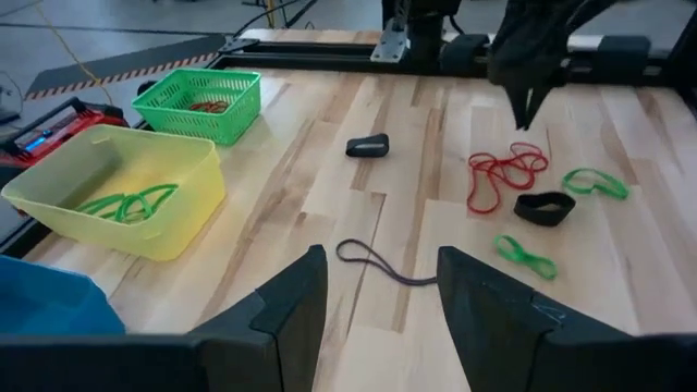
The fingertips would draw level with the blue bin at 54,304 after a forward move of 17 cm.
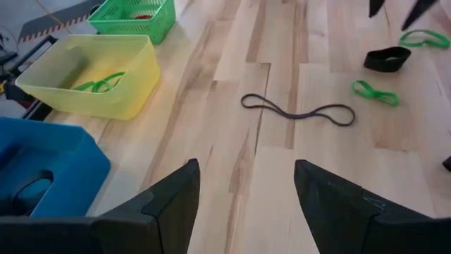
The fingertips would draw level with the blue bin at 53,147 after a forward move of 20 cm.
